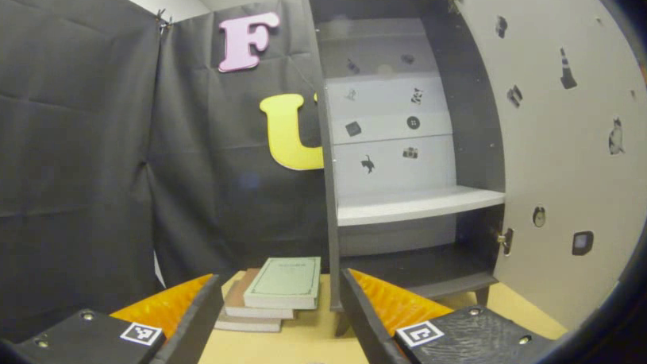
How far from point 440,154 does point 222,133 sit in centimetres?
79.0

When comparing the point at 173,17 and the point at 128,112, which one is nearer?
the point at 128,112

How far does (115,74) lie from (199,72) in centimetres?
39.5

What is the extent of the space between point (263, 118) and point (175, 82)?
19.85 inches

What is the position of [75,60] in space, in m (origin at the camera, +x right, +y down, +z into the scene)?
(-0.889, -0.476, 0.475)

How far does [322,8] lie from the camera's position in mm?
573

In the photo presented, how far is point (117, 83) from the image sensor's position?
71.5cm

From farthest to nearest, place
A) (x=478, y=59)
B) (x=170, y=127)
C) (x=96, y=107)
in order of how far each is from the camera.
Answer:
(x=170, y=127)
(x=96, y=107)
(x=478, y=59)

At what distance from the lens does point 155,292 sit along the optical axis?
0.832 meters

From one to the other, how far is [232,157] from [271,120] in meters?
0.220

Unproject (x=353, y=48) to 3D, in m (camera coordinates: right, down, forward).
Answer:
(0.113, -0.470, 0.699)

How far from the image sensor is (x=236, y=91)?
0.923m

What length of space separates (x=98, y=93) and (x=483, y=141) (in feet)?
4.213

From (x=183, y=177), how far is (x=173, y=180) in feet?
0.186

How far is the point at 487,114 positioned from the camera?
488mm

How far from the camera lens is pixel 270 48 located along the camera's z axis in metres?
0.923

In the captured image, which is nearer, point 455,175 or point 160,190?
point 455,175

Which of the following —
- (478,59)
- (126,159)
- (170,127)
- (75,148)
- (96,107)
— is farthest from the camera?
(170,127)

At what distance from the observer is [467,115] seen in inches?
23.31

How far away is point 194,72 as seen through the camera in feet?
3.049

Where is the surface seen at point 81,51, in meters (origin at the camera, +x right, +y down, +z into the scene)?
(-0.895, -0.531, 0.489)

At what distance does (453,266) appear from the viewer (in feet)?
1.843
